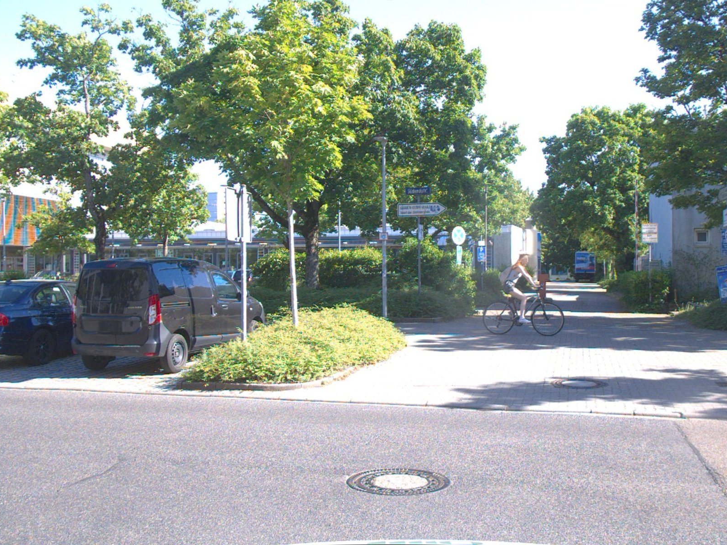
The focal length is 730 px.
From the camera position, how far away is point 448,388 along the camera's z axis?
10151 millimetres

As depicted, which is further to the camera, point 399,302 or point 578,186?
point 578,186

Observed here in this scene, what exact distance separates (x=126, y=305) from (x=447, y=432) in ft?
20.6

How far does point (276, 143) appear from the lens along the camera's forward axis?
11.1 m

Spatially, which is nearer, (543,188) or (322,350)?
(322,350)

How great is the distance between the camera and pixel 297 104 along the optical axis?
11503mm

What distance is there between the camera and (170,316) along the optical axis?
11866mm

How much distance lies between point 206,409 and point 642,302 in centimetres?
2123

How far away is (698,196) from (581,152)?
27.0 metres

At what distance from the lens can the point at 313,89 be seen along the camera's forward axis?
35.5 feet

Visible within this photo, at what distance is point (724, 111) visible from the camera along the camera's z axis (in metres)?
22.6

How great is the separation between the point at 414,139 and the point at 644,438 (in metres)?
15.5

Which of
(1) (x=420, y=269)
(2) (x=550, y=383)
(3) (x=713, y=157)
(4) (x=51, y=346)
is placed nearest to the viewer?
(2) (x=550, y=383)

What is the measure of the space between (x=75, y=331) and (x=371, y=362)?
473 cm

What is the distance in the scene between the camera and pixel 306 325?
488 inches

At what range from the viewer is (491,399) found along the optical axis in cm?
936

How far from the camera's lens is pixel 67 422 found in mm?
8175

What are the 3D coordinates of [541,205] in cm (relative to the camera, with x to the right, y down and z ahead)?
(1214, -438, 4968)

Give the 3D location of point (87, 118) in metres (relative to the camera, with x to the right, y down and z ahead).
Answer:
(-8.73, -4.64, 23.46)

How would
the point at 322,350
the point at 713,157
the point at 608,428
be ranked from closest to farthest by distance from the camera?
the point at 608,428
the point at 322,350
the point at 713,157

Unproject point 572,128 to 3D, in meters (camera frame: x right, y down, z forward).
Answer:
(14.21, -9.33, 49.32)

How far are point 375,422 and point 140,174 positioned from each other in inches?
770

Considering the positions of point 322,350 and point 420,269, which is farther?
point 420,269
